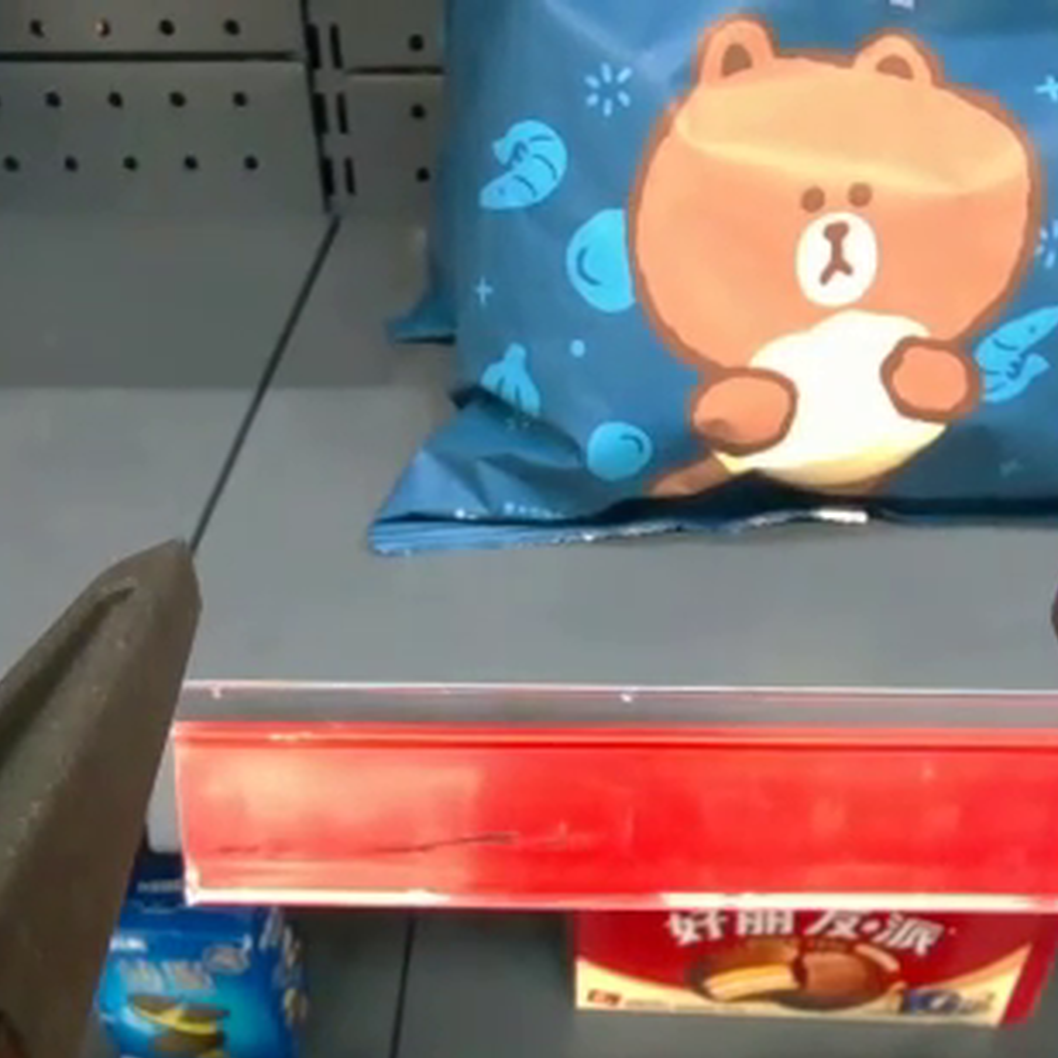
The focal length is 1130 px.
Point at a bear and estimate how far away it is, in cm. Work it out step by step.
Location: (839, 176)
Edges: (633, 257), (1028, 257)
Size in the image = 1028 - 633 = 395 px
Physical size ≈ 9.3 cm
Distance = focal length * physical size / size in the image = 1130 * 9.3 / 395 = 26.6 cm
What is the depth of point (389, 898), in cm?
25.8
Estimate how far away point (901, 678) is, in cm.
25.0
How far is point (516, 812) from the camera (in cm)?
25.1
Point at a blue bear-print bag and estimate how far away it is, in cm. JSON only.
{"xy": [791, 245], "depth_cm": 27.5}
